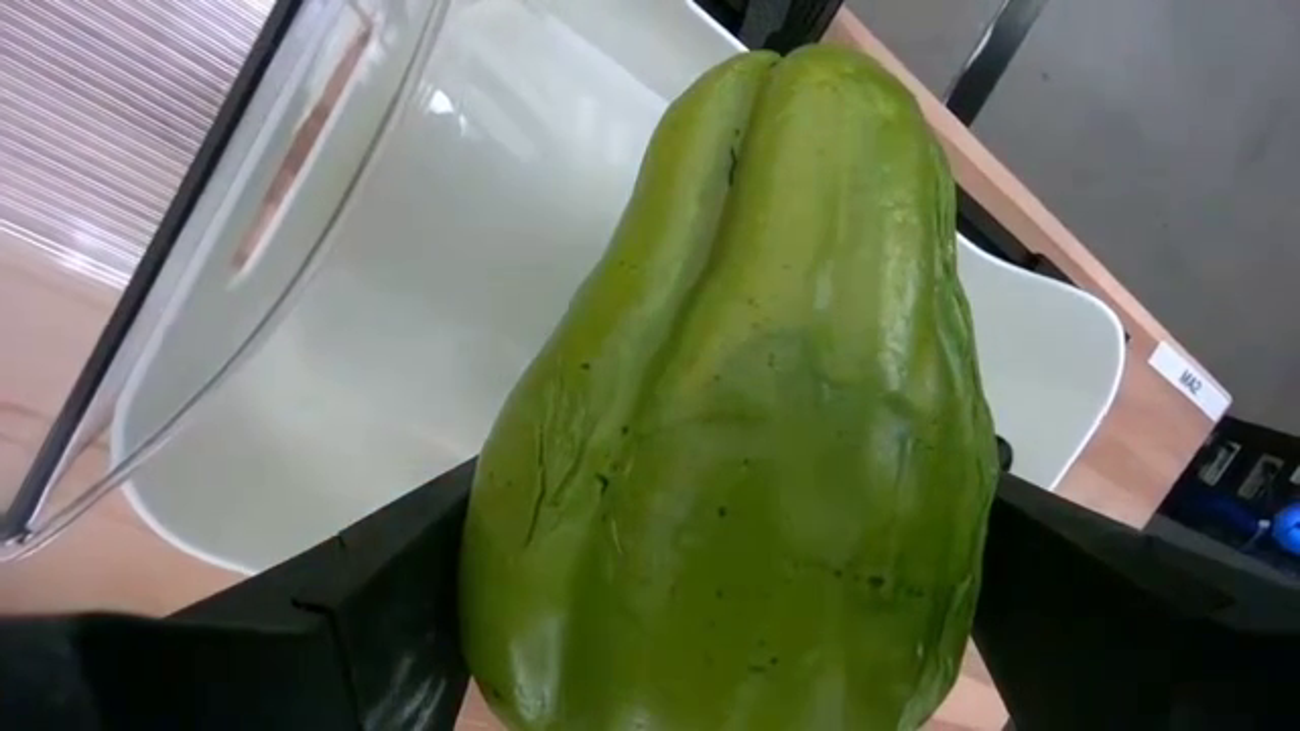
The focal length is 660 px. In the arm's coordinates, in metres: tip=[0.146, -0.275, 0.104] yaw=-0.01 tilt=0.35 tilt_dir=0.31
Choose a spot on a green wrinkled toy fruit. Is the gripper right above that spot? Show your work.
Green wrinkled toy fruit: pixel (734, 496)
Spot straight below the gripper: (721, 481)
Error right in the image: about -0.014 m
Error up in the image: about 0.015 m (as if seen from straight overhead; perspective puts the point's pixel below the landing spot)
Image right, in the arm's axes = (cos(yaw), sin(yaw)) = (cos(-0.01), sin(-0.01)) = (1.000, -0.010)
Image up, in the arm's axes = (-sin(yaw), cos(yaw)) = (0.010, 1.000)
Move = error right * image right + error up * image up = -0.014 * (1.000, -0.010) + 0.015 * (0.010, 1.000) = (-0.014, 0.015) m
New position = tip + move = (0.146, -0.275) + (-0.014, 0.015) = (0.132, -0.260) m
Length of the move = sqrt((-0.014)^2 + 0.015^2) = 0.021 m
Lined up (within 0.02 m)? 0.021 >= 0.02, so no
